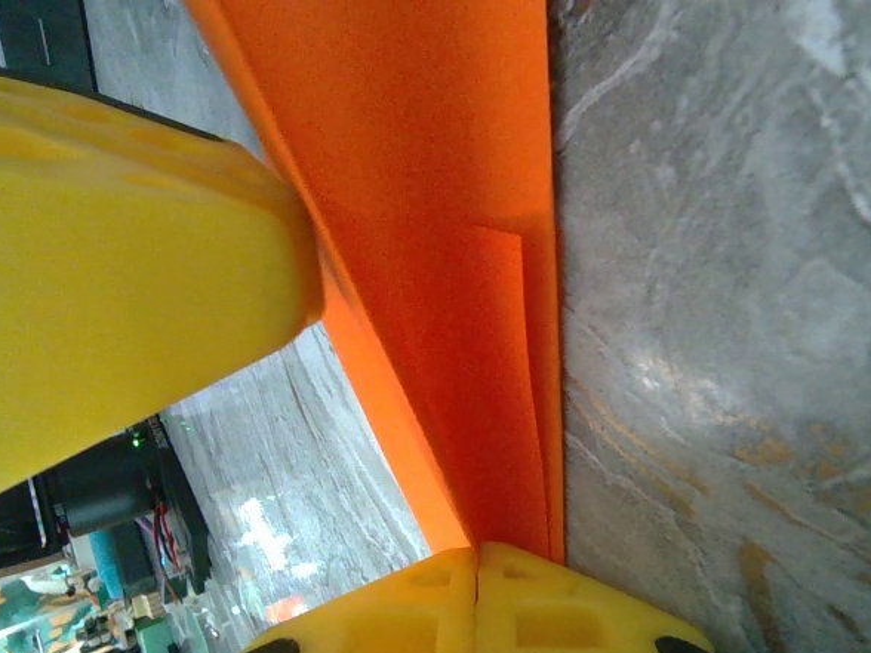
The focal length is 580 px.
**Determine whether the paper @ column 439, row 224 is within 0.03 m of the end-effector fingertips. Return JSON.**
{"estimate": false}

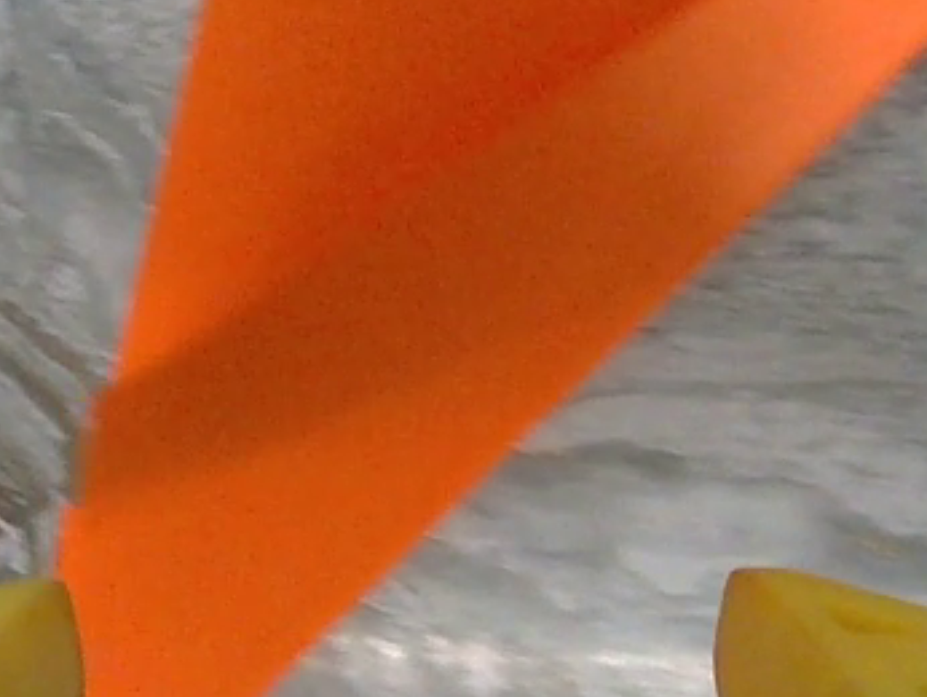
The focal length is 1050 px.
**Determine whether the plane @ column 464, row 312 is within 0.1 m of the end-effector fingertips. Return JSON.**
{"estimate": true}

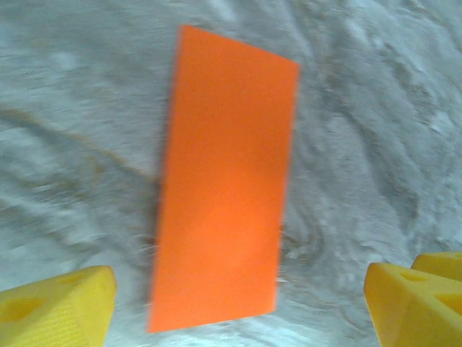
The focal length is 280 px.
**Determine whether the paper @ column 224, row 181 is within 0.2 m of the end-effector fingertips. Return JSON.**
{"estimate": true}

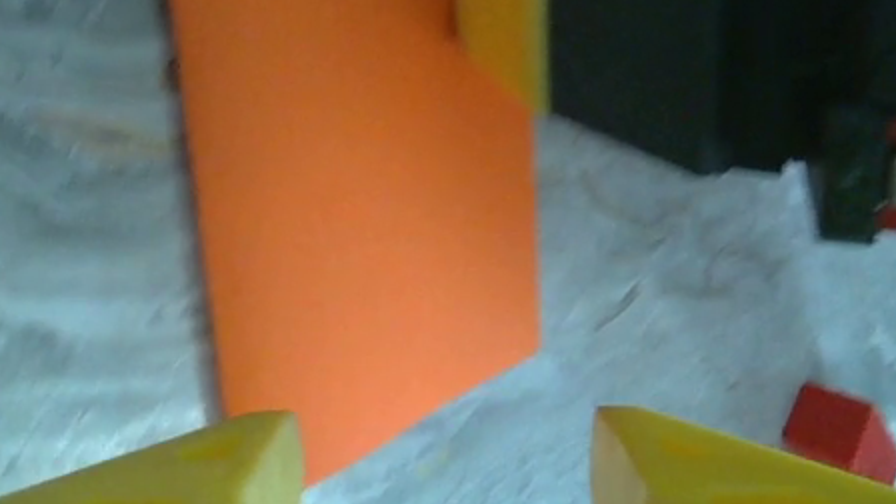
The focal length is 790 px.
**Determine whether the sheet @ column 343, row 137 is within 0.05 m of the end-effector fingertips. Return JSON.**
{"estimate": false}

